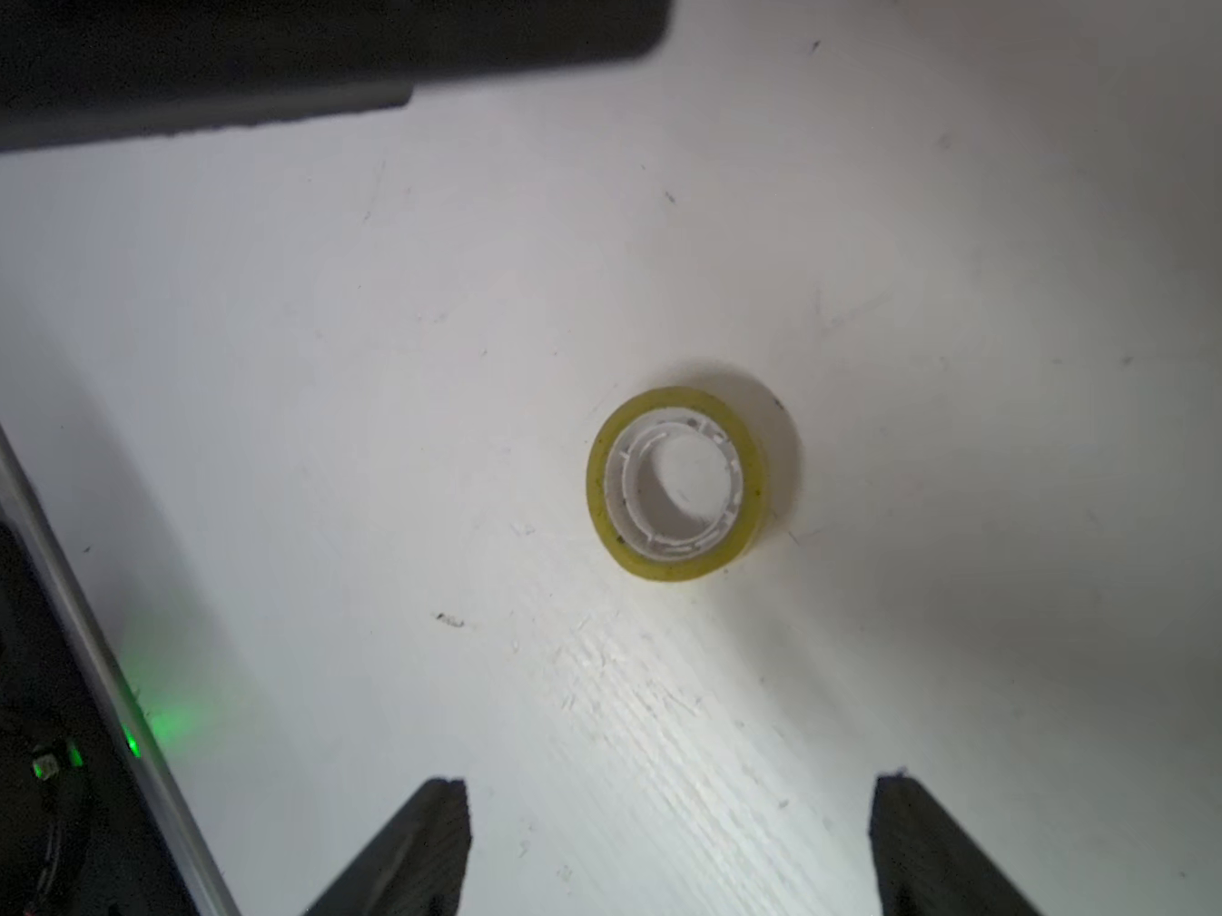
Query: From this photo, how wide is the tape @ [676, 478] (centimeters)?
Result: 4.3 centimeters
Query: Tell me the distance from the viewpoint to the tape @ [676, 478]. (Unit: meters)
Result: 0.160 meters
